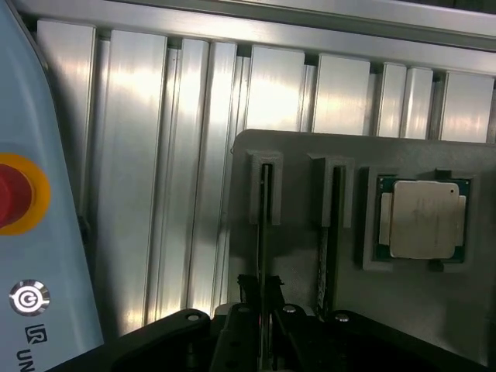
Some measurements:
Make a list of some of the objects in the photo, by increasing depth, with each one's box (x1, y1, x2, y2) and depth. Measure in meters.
1. CPU processor: [374, 177, 470, 263]; 0.165 m
2. gray plastic tray: [229, 130, 496, 364]; 0.184 m

